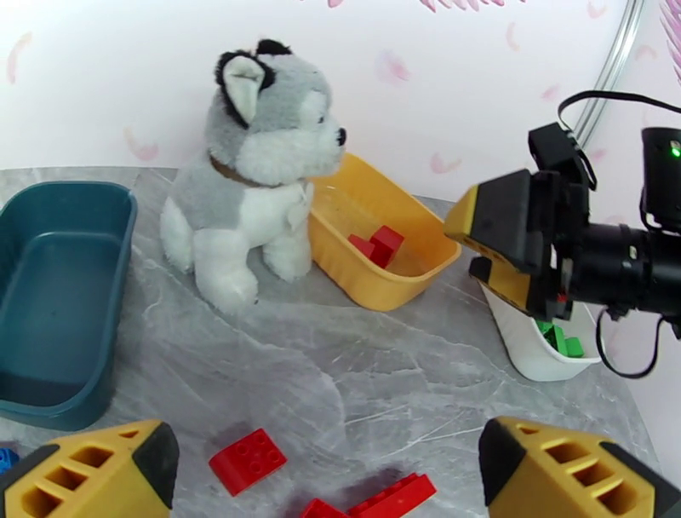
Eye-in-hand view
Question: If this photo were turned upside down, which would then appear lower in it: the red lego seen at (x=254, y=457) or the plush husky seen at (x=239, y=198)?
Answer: The plush husky

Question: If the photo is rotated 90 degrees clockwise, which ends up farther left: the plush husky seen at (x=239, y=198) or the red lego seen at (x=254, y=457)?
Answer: The red lego

